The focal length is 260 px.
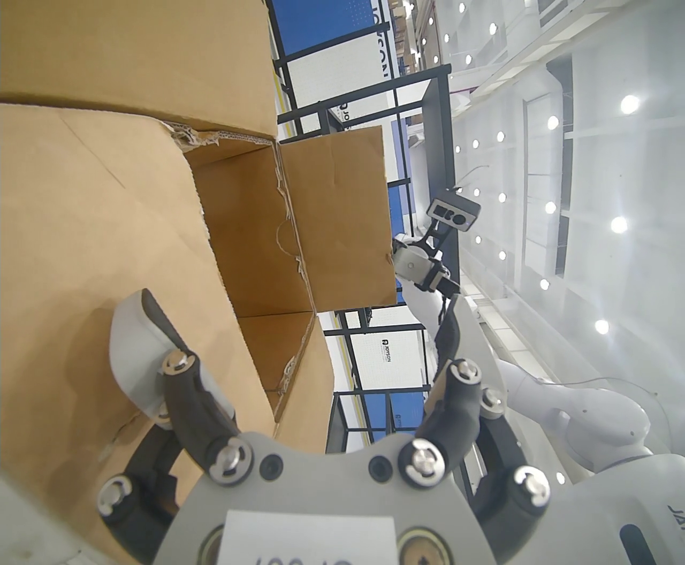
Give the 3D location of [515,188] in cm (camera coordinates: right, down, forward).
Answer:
(328.0, -172.5, 431.7)

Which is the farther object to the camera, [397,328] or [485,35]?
[485,35]

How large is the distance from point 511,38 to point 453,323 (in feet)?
17.341

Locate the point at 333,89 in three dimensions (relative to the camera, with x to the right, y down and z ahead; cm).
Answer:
(6.7, -204.4, 256.5)

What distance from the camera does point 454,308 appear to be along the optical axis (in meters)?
0.111

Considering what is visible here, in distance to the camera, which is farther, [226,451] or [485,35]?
[485,35]

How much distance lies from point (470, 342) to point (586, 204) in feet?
16.510

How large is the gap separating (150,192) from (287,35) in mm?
3414

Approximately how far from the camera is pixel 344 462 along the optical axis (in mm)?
58

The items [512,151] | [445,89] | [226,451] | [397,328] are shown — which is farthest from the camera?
[512,151]

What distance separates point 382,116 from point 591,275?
4.584 metres

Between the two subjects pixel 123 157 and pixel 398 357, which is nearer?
pixel 123 157

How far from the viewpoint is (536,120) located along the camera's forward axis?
3.683 m

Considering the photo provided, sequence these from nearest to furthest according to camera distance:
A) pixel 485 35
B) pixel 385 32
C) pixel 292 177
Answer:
pixel 292 177 < pixel 385 32 < pixel 485 35

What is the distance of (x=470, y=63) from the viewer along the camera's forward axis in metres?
3.598

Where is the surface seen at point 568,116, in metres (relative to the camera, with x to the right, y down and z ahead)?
(3.326, -2.361, 3.224)

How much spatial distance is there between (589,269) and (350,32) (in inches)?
177.55

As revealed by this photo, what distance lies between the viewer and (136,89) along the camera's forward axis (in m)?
0.112

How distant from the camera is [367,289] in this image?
364 mm

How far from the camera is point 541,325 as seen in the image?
4375mm

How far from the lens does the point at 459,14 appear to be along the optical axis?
333.2 centimetres

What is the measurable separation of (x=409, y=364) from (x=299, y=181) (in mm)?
3765

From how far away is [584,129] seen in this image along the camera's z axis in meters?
3.074
